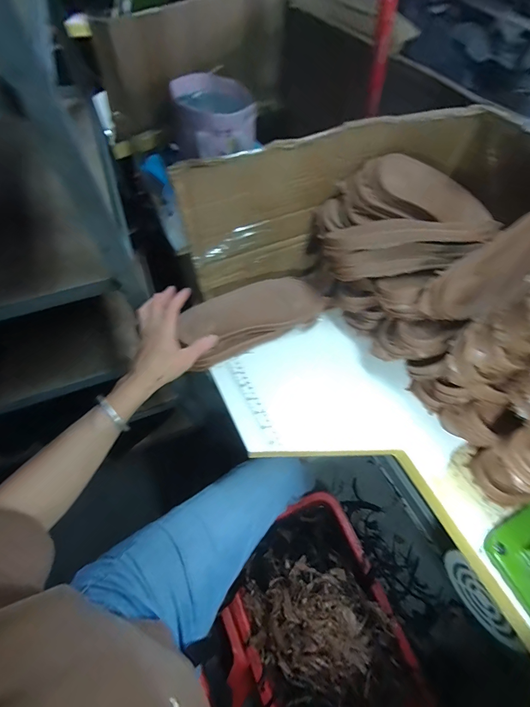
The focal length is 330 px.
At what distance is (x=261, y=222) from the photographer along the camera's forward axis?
0.559 m

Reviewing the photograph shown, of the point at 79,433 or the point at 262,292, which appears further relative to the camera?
the point at 262,292

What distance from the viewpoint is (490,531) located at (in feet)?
1.423

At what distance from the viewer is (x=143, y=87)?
79.1 cm

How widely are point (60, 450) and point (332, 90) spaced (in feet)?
4.118

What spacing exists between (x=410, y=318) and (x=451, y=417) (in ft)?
0.522

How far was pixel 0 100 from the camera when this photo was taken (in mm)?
284

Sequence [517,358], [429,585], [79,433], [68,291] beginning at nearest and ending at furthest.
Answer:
1. [517,358]
2. [79,433]
3. [68,291]
4. [429,585]

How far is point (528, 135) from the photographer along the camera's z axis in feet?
1.595

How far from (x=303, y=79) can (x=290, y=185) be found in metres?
0.731

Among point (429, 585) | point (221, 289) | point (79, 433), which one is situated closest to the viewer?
point (79, 433)

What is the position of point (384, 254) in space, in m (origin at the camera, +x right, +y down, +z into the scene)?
(0.175, -0.144, 0.480)

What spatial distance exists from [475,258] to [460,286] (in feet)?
0.124

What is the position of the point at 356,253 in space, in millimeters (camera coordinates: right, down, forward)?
(137, -148, 490)

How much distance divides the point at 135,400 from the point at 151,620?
10.87 inches

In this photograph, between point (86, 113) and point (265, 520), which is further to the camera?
point (86, 113)

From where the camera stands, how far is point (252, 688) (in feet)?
2.710

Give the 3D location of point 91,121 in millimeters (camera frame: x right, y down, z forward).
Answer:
(-421, -563, 800)

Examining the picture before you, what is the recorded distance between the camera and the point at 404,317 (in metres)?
0.476

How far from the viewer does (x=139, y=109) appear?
2.764 ft

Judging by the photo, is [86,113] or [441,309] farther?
[86,113]

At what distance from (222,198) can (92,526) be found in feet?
3.087

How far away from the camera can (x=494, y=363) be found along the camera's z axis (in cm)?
35.9
